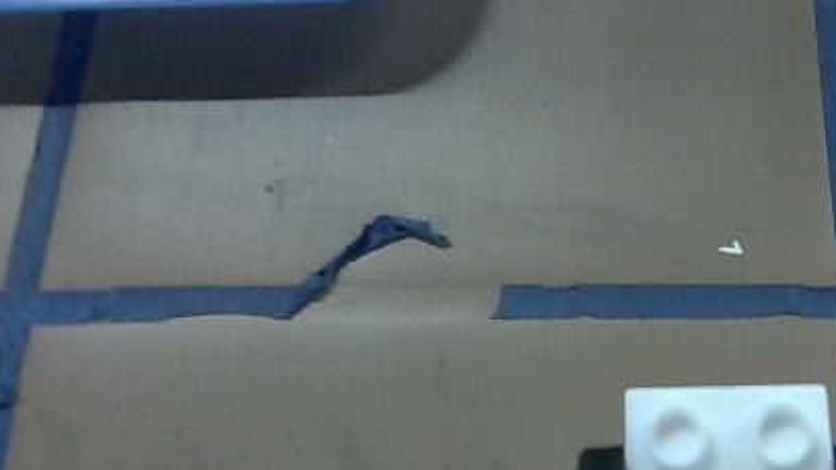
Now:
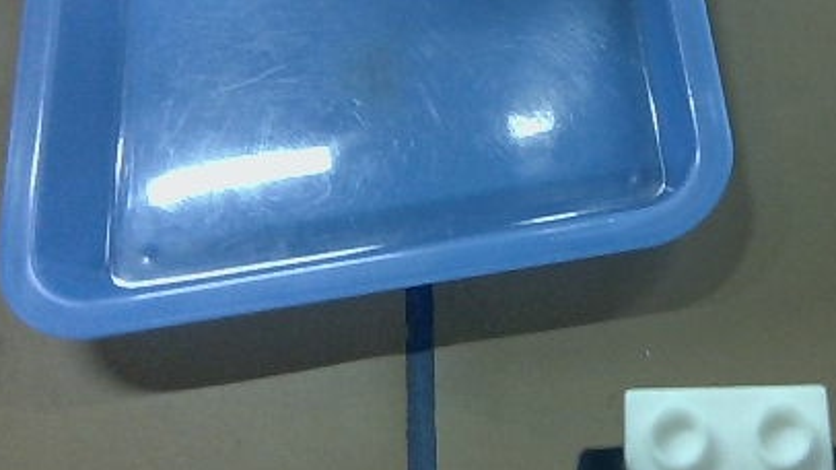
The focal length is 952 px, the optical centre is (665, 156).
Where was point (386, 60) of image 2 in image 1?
out of view
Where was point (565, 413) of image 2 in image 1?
[217, 193]
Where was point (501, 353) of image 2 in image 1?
[156, 118]
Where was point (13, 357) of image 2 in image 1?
out of view
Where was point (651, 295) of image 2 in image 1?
[349, 75]
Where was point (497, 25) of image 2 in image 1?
out of view
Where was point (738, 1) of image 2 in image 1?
out of view
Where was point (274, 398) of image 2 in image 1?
out of view
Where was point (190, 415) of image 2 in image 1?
out of view
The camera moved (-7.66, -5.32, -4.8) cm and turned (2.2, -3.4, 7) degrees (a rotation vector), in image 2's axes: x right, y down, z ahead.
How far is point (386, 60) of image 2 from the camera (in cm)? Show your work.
Match in image 1: out of view, so can't triangulate
Depth ≈ 39.3 cm
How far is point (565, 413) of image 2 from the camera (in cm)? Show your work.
Match in image 1: (217, 193)
Lens distortion: small
Without the rotation = (217, 193) rotated by (-2.2, 3.4, -7) degrees = (293, 278)
Disparity in x = 293 − 565 = -272 px
Pixels from centre = 293 − 665 = -372 px
Depth = (focal length × move right − pixels from centre × move ahead) ÷ disparity = (952 × (-7.66) − (-372) × (-4.8)) ÷ (-272) = (-7292.32 − 1785.6) ÷ (-272) = -9077.92 ÷ (-272) = 33.4 cm
